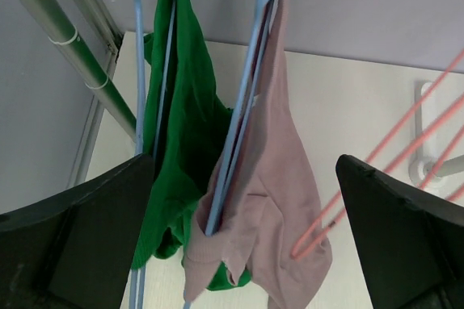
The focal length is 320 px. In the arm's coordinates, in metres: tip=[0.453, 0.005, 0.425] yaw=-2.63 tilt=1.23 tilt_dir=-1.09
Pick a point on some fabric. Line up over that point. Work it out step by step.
Fabric: at (272, 203)
Spot straight below the gripper: (238, 183)
Gap right in the image: about 0.071 m
Gap up in the image: about 0.019 m, ignoring height (the point only appears below the landing spot because of the viewpoint)
Image right, in the arm's axes = (cos(yaw), sin(yaw)) = (cos(-2.63), sin(-2.63)) = (-0.872, -0.490)
Image up, in the arm's axes = (-sin(yaw), cos(yaw)) = (0.490, -0.872)
Move = gap right * image right + gap up * image up = 0.071 * (-0.872, -0.490) + 0.019 * (0.490, -0.872) = (-0.053, -0.051) m
Target = tip + move = (0.453, 0.005) + (-0.053, -0.051) = (0.400, -0.046) m
Length of the move = sqrt((-0.053)^2 + (-0.051)^2) = 0.074 m
Lined up before the move (within 0.02 m)? 0.074 >= 0.02, so no
